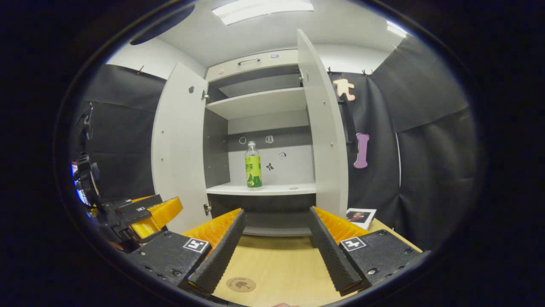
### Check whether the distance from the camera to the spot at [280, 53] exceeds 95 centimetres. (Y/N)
N.

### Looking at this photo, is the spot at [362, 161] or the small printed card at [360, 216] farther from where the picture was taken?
The spot at [362, 161].

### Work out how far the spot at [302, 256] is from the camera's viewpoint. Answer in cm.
41.3 centimetres.

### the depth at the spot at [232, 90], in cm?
68.3 centimetres.

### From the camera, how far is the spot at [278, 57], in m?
0.488 metres.

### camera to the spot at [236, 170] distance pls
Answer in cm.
82.1 centimetres.

